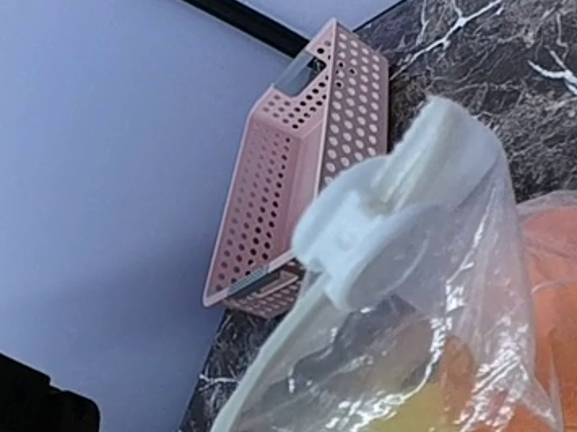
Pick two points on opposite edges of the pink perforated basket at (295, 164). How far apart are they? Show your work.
True size ≈ 32.3 cm
Opposite edges: (213, 304), (369, 47)
Size in the image = √((369 - 213)² + (304 - 47)²) = 301 px
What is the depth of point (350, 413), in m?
0.134
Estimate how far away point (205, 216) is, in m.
0.815
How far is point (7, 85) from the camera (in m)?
0.749
